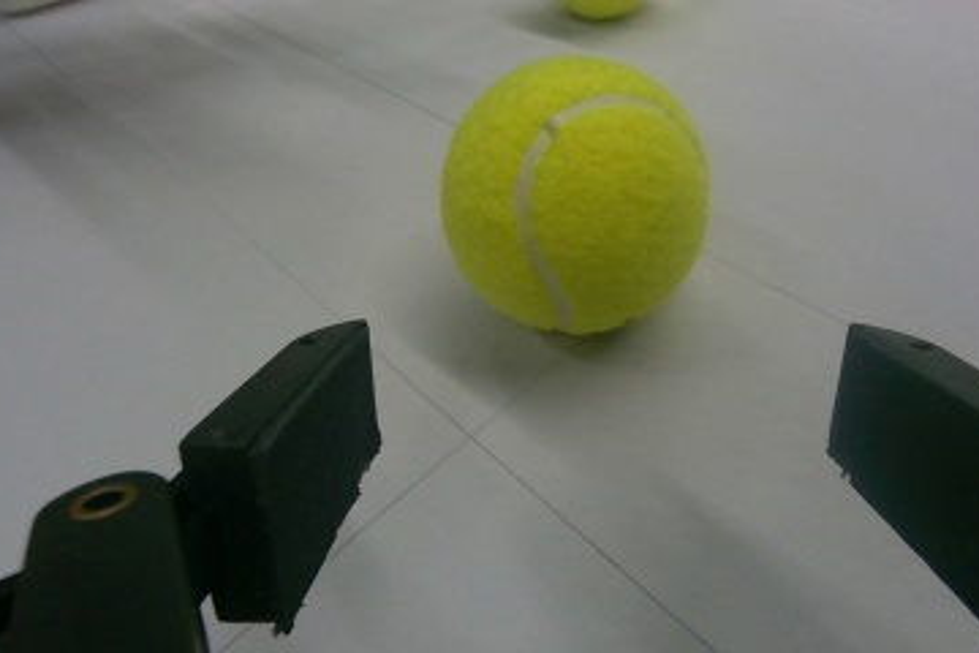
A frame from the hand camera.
width of the fuzzy yellow-green tennis ball located at 575,183? Round it. -> 6 cm
